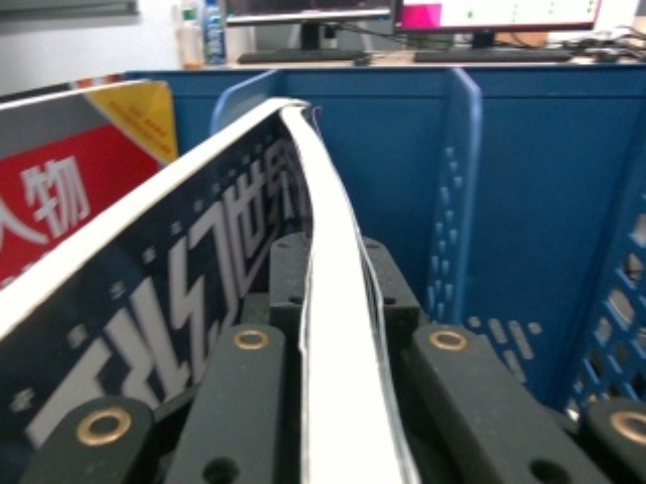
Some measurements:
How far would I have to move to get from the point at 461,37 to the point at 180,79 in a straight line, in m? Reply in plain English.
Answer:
About 1.588 meters, straight-line.
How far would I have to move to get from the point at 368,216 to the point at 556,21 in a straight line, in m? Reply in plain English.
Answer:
About 1.507 meters, straight-line.
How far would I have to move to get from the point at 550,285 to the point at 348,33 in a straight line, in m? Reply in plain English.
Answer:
About 1.716 meters, straight-line.
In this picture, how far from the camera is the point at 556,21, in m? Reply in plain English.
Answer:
Close to 1.401 meters.
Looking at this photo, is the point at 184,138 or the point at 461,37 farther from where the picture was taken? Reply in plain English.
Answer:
That's the point at 461,37.
